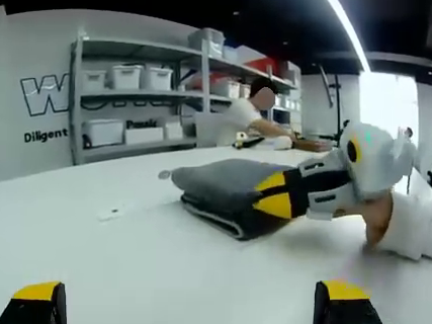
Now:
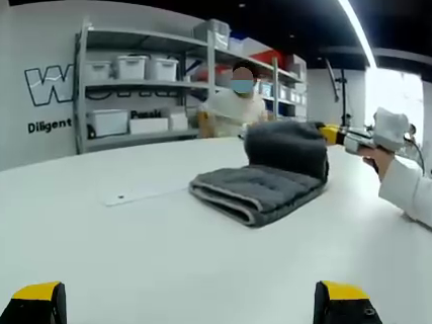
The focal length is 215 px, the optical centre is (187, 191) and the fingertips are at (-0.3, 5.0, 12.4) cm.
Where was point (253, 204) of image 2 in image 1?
[243, 217]
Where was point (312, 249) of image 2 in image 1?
[302, 263]
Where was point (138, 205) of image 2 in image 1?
[131, 218]
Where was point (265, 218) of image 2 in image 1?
[254, 232]
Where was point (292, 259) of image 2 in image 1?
[282, 274]
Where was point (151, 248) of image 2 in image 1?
[143, 263]
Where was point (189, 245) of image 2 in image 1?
[180, 260]
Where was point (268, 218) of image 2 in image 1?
[258, 232]
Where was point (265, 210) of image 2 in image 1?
[255, 224]
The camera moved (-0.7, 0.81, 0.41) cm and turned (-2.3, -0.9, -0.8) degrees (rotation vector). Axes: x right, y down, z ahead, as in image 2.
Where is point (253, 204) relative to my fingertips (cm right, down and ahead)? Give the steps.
In image 1: (243, 217)
Lens distortion: small
Corrected for the turn = (243, 217) rotated by (2.3, 0.9, 0.8) degrees = (246, 209)
Parallax in x = 246 - 253 = -7 px, too small to triangulate
Depth ≈ 26.5 cm
Right of the camera ≈ 8.4 cm
Down from the camera ≈ 1.6 cm
From the fingertips = (right, down, depth) - fingertips = (8.4, 1.6, 26.5) - (-0.3, 5.0, 12.4) = (8.7, -3.4, 14.1) cm
Would closing now pinch that exact spot? no
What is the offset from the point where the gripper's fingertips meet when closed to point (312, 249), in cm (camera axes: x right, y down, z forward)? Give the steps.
In image 1: (302, 263)
Lens distortion: too large to triangulate
Depth ≈ 19.7 cm
Right of the camera ≈ 13.4 cm
Down from the camera ≈ 6.3 cm
From the fingertips = (right, down, depth) - fingertips = (13.4, 6.3, 19.7) - (-0.3, 5.0, 12.4) = (13.7, 1.3, 7.3) cm
Would closing now pinch that exact spot? no
